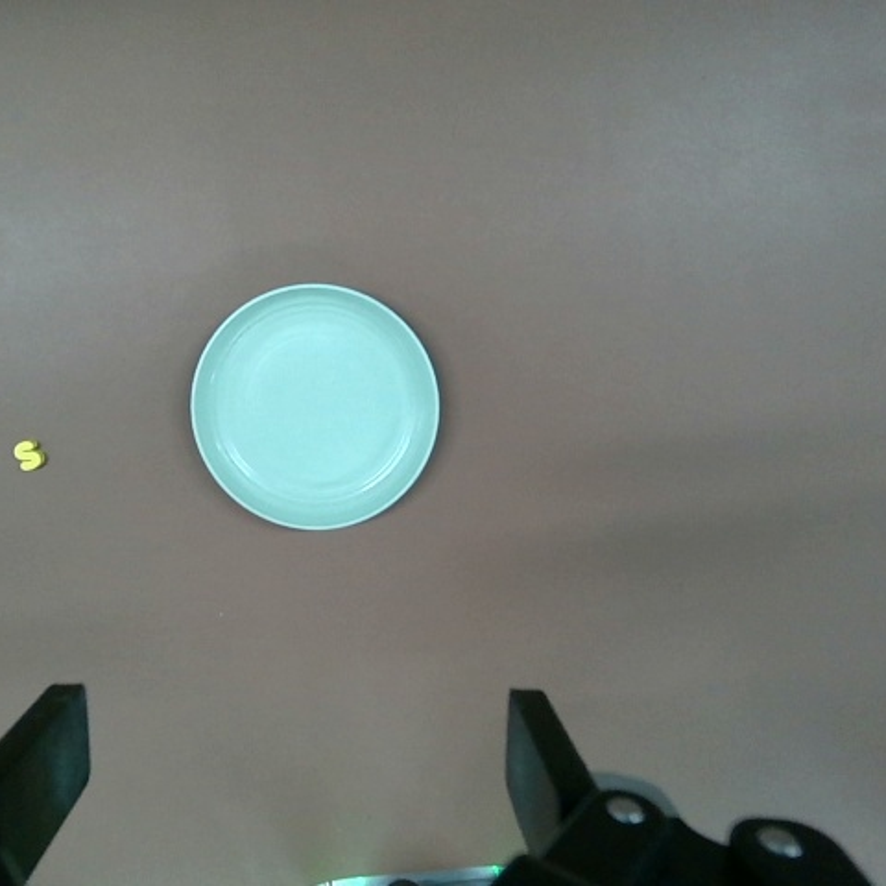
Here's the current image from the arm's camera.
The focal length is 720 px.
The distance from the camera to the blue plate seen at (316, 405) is 0.593 m.
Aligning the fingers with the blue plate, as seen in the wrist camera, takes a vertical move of 0.043 m up.
